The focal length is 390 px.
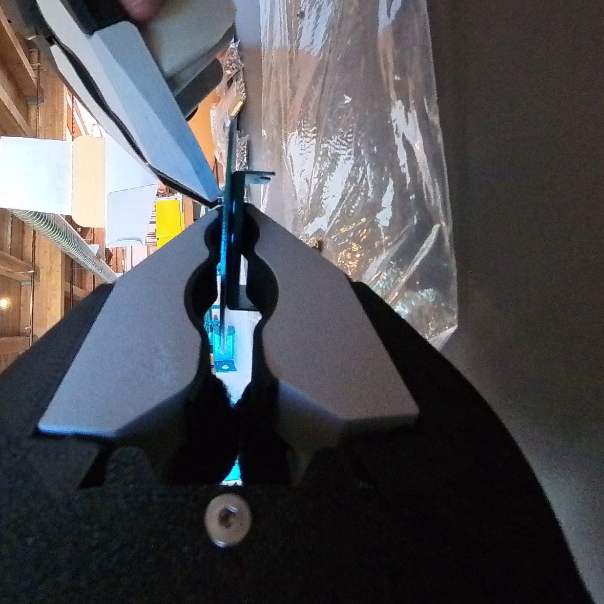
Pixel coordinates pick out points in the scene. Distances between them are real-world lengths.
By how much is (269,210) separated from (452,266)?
18.9 centimetres

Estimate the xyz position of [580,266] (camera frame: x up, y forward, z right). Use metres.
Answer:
(0.008, 0.084, 0.051)

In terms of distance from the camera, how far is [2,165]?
1053 mm

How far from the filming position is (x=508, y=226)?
9.7 centimetres

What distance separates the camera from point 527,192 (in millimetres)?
91

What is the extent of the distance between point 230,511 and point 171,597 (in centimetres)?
1.1

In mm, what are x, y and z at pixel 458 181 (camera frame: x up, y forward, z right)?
(34, 109, 40)

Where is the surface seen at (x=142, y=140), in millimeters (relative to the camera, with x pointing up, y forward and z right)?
(57, 122, -55)

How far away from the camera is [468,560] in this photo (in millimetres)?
55

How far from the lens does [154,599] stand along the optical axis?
0.152 ft

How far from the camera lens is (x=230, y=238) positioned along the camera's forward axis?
0.383 feet

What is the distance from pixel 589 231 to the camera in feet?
0.268

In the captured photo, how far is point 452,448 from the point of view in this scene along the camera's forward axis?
7.1 cm

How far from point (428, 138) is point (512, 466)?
87mm

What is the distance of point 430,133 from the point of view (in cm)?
11.5
